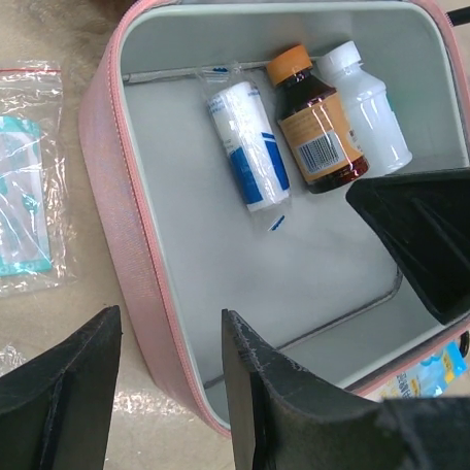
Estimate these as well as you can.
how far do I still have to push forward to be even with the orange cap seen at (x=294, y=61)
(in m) About 0.198 meters, forward only.
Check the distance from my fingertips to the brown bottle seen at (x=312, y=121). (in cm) Something like 19.1 centimeters.
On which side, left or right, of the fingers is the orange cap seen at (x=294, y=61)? The answer is right.
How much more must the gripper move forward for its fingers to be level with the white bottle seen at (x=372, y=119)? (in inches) Close to 7.2 inches.
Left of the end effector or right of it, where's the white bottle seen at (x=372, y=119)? right
